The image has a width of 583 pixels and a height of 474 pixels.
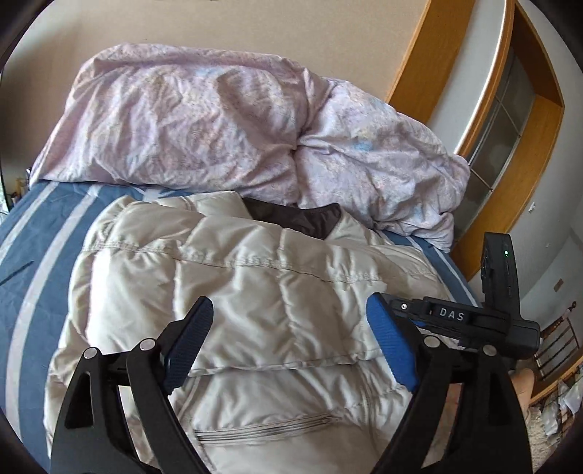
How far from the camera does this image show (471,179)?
3.494ft

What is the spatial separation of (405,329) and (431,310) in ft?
0.360

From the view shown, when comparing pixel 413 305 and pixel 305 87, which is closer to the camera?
pixel 413 305

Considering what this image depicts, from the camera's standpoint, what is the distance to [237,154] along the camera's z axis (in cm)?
36.1

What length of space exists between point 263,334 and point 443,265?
616mm

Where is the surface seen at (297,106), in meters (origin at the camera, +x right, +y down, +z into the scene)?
(0.013, -0.261, 0.396)

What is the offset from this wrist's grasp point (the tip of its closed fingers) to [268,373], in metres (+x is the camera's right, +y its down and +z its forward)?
(-0.018, 0.078, 0.030)

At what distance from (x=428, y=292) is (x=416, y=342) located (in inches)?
11.20

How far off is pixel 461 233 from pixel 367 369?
1720 millimetres

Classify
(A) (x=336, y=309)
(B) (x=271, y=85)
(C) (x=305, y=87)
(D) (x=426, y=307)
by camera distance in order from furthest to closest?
(C) (x=305, y=87)
(B) (x=271, y=85)
(A) (x=336, y=309)
(D) (x=426, y=307)

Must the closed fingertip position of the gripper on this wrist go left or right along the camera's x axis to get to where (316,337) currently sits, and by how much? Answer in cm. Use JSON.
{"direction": "right", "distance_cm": 2.3}

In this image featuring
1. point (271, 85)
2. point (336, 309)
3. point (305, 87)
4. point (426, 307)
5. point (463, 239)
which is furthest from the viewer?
point (463, 239)

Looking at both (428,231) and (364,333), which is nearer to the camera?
(364,333)

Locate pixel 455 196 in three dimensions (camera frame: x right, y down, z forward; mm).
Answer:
(517, -128, 560)

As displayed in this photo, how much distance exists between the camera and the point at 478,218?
4.074 feet

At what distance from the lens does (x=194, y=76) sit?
0.312 m

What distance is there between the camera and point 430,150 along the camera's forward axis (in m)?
0.477

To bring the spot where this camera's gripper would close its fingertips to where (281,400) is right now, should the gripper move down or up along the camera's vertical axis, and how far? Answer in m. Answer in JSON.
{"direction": "down", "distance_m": 0.097}

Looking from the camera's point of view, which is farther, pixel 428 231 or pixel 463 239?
pixel 463 239

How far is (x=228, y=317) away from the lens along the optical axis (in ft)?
0.524

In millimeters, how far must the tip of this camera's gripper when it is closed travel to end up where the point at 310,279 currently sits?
93

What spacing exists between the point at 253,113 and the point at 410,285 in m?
0.403

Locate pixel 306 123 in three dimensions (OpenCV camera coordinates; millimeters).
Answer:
(35, -248, 448)

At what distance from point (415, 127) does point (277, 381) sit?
0.568 meters

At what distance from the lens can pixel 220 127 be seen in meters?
0.335

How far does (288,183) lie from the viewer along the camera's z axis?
419 millimetres

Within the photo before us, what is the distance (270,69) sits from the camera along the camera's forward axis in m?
0.358
